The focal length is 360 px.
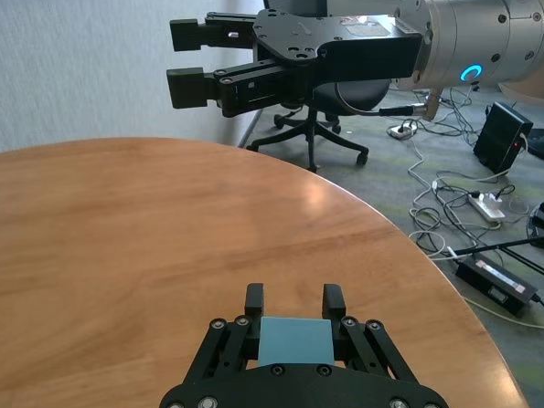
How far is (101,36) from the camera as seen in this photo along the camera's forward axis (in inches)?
26.50

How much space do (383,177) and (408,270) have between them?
5.065 ft

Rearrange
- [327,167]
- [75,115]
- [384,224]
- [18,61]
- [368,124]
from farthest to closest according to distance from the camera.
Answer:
1. [368,124]
2. [327,167]
3. [75,115]
4. [18,61]
5. [384,224]

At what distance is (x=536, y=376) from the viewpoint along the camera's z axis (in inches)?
39.67

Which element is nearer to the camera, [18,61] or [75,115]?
[18,61]

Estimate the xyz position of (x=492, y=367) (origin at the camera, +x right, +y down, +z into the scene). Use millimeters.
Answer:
(147, 109, 238)

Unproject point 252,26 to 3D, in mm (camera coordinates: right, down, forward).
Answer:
(-13, -118, 237)

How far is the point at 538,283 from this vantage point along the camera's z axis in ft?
4.187

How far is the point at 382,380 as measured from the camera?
4.06 inches

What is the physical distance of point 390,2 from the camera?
293.4 centimetres

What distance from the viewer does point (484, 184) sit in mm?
1767

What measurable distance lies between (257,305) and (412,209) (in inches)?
61.18

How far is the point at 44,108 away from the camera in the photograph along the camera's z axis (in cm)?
56.6

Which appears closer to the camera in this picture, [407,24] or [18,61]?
[407,24]

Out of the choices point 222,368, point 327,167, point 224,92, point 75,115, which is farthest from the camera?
point 327,167

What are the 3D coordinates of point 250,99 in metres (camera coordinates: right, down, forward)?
(-0.011, -0.053, 0.183)

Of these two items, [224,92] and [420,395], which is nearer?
[420,395]

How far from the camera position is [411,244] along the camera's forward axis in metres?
0.328

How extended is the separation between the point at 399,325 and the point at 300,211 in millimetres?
142

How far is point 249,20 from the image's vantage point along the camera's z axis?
0.779 feet

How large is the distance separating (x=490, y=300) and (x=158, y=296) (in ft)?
4.193

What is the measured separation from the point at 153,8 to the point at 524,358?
4.557ft

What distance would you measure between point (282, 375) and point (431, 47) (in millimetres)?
196
